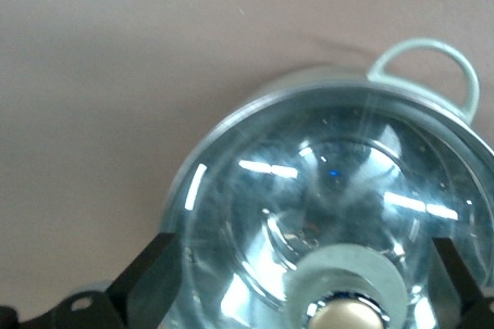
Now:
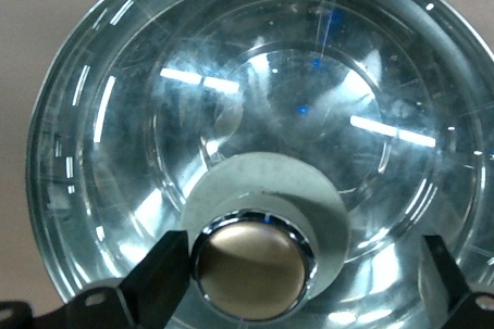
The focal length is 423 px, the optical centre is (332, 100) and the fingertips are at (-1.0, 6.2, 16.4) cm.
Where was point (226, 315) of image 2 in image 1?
out of view
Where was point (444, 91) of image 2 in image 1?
[462, 174]
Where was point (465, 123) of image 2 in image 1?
[480, 198]
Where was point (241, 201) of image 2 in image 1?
[332, 283]
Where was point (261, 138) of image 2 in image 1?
[314, 213]
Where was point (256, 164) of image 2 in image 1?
[340, 253]
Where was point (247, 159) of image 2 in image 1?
[333, 249]
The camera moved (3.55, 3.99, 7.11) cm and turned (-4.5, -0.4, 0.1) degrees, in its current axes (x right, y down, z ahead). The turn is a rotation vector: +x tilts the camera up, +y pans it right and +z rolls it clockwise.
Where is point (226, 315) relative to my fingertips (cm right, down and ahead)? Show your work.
Same point in image 1: out of view, so can't triangulate
Depth by eye ≈ 14.8 cm
Right of the camera = (x - centre x) * depth / focal length = (226 - 332) * 14.8 / 423 = -3.7 cm
Down from the camera = (y - centre y) * depth / focal length = (315 - 100) * 14.8 / 423 = 7.5 cm
From the fingertips = (right, down, depth) - fingertips = (-3.7, 7.5, 14.8) - (-1.0, 6.2, 16.4) = (-2.7, 1.3, -1.6) cm
Between the fingers? maybe
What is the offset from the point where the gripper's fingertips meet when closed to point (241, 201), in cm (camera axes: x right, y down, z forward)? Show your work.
Same point in image 1: (332, 283)
Lens distortion: small
Corrected for the turn = (332, 283) rotated by (4.5, 0.4, -0.1) degrees = (335, 245)
Shift in x = 335 - 241 = 94 px
Pixels from centre = 335 - 332 = 3 px
Depth = (focal length * move right - pixels from centre * move ahead) / shift = (423 * 3.55 - 3 * 7.11) / 94 = (1501.65 - 21.33) / 94 = 1480.32 / 94 = 15.7 cm
Right of the camera = (x - centre x) * depth / focal length = (241 - 332) * 15.7 / 423 = -3.4 cm
Down from the camera = (y - centre y) * depth / focal length = (201 - 100) * 15.7 / 423 = 3.7 cm
From the fingertips = (right, down, depth) - fingertips = (-3.4, 3.7, 15.7) - (-1.0, 6.2, 16.4) = (-2.4, -2.5, -0.7) cm
Between the fingers? no
